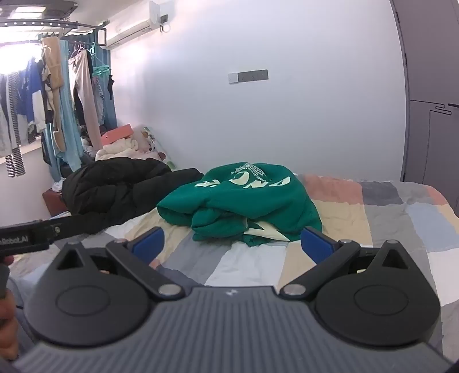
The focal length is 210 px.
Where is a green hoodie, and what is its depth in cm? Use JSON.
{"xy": [257, 203], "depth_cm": 56.4}
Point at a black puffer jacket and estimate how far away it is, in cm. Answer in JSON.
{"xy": [114, 190], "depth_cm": 76.0}
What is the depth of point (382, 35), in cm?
118.6
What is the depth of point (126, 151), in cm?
189.5
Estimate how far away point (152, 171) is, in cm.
108.8
